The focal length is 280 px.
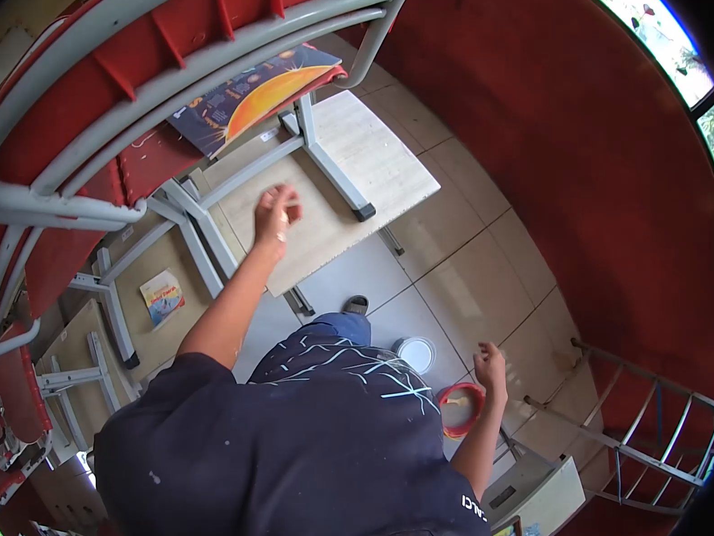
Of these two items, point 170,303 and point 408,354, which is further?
point 408,354

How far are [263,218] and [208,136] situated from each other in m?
0.168

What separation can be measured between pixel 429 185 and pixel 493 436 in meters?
0.704

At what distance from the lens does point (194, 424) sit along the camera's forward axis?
128mm

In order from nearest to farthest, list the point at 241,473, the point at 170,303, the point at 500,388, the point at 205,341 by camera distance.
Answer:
the point at 241,473, the point at 205,341, the point at 500,388, the point at 170,303

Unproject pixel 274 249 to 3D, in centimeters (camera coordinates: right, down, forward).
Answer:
(-12.7, -2.9, 41.6)

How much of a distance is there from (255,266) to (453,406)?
1.256 m

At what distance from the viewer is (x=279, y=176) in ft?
2.529

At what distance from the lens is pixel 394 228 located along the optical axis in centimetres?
282.9

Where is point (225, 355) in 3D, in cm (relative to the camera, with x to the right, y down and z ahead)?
(-19.2, 13.0, 36.4)

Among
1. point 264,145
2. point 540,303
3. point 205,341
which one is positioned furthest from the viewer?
point 540,303

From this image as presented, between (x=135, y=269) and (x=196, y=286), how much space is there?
0.254 m

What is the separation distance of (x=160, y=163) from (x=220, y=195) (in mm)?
358

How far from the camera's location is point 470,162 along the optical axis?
5.102 feet

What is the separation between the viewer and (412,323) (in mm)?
1409

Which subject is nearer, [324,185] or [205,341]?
[205,341]

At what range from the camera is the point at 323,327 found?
573mm

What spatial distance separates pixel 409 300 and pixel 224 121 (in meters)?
1.232

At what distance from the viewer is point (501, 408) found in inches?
17.61

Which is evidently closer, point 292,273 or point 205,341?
point 205,341

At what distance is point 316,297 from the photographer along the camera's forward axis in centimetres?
137.2

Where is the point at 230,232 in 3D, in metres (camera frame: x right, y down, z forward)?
(-0.371, -0.107, 0.752)

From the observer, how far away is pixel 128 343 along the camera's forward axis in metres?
0.639
